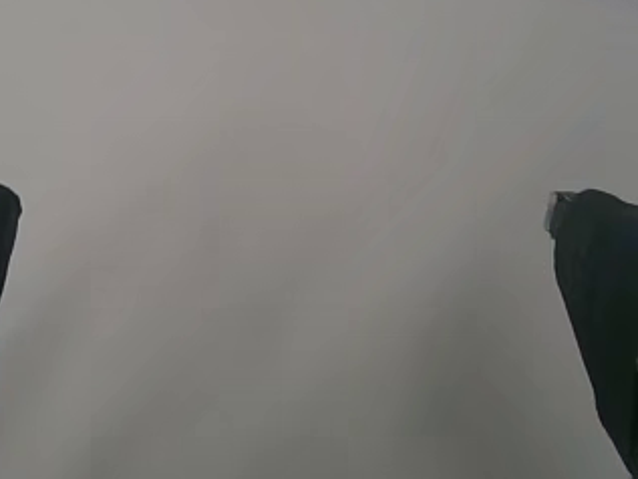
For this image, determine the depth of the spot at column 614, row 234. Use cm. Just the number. 8.8
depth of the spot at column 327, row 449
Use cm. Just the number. 13.0
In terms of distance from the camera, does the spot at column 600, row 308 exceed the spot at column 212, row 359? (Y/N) N
